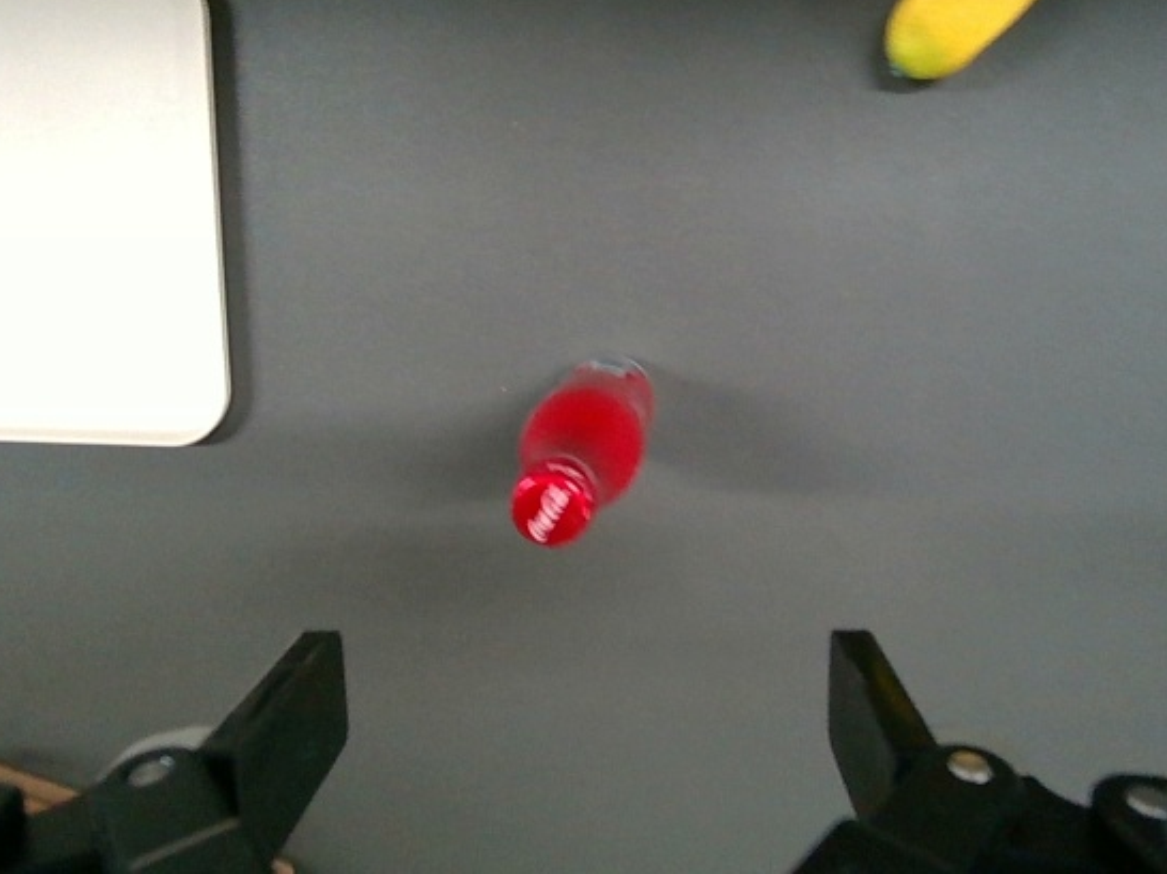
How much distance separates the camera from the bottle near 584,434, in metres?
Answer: 0.313
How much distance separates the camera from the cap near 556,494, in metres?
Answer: 0.278
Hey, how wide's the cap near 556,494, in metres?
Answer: 0.028
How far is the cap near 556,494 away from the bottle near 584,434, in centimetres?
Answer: 4.0
